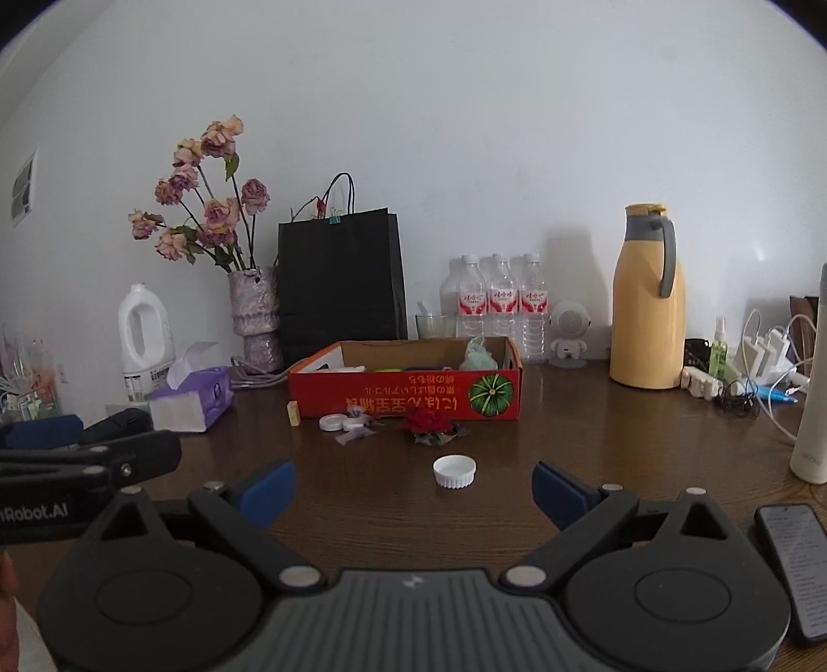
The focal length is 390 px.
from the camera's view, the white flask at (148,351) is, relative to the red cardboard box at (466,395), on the left.
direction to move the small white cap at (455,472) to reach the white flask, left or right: left
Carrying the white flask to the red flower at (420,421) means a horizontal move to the right in the frame.
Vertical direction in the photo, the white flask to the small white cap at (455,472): down.
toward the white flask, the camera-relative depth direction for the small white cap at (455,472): farther
